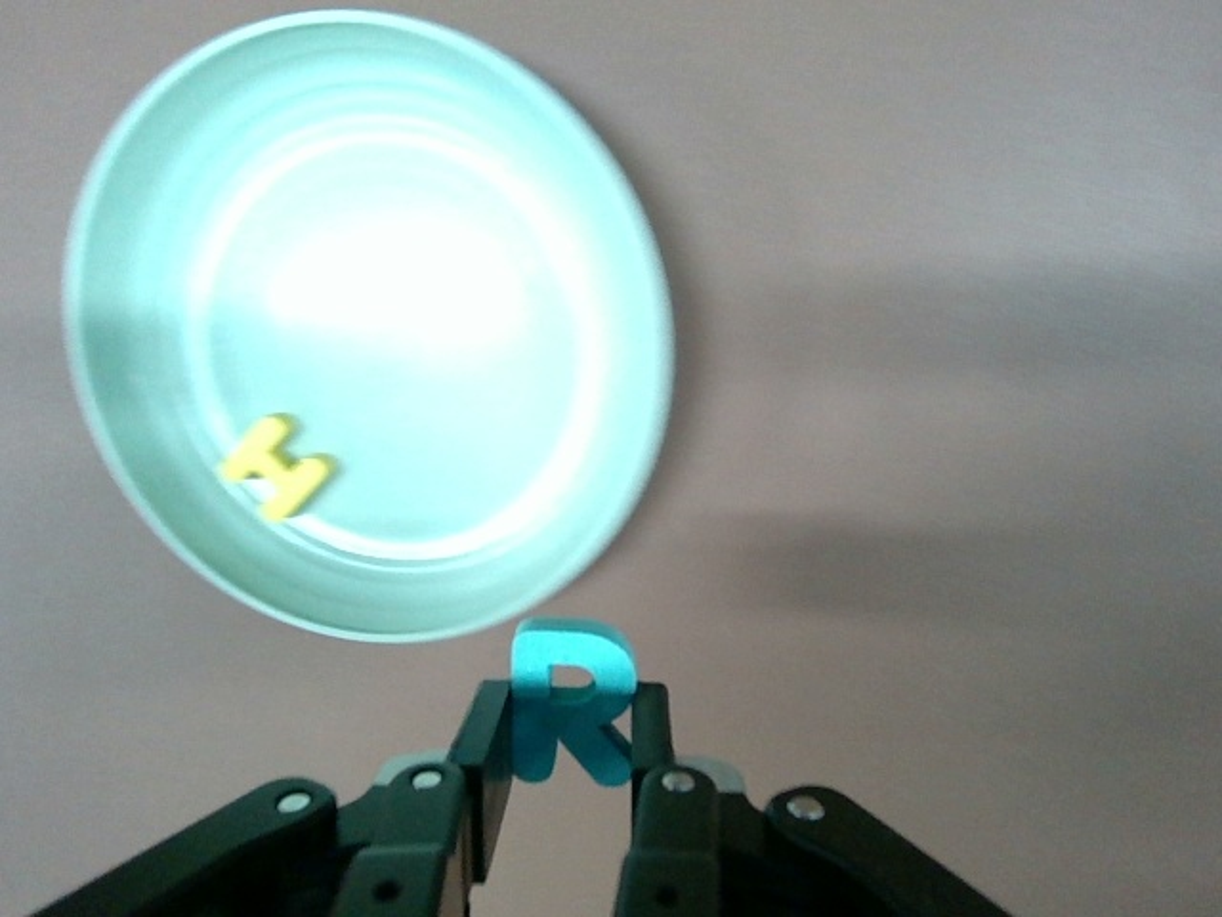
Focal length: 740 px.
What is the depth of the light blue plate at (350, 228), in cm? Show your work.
Physical size: about 20.0 cm
Opposite edges: (67, 326), (671, 326)
Apparent size = 671 - 67 = 604 px
Depth = focal length * physical size / apparent size = 740 * 20.0 / 604 = 24.5 cm
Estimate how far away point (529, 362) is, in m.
0.251
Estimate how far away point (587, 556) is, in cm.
24.0
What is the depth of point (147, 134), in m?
0.231
